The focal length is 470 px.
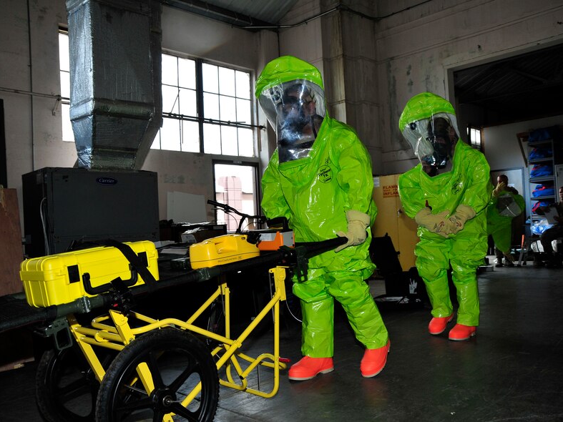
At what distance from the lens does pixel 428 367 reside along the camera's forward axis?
2739 mm

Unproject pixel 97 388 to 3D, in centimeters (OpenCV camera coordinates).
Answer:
(-80, 77, 205)

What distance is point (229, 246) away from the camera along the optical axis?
6.81 ft

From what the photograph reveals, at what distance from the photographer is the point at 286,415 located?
7.20ft

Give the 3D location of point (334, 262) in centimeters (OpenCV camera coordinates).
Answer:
(29, 28, 254)

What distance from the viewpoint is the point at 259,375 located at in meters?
2.55

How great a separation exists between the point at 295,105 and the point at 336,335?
1962mm

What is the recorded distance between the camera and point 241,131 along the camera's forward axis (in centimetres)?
832

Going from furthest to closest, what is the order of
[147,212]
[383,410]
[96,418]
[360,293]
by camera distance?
[147,212], [360,293], [383,410], [96,418]

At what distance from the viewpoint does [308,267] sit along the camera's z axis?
2614 mm

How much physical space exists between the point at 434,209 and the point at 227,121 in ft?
17.4

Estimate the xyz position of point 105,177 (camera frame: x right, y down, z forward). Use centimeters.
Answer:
(-149, -28, 401)

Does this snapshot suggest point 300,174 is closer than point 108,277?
No

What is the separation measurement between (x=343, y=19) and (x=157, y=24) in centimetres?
356

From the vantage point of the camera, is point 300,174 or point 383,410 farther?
point 300,174

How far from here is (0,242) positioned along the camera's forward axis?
142 inches

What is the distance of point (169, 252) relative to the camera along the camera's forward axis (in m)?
2.66

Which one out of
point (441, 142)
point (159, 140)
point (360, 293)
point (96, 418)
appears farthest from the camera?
point (159, 140)

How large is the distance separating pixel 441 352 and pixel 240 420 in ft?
4.98

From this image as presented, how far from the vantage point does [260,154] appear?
8.43 m

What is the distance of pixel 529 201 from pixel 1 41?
11150 millimetres

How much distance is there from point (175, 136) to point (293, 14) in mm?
3091
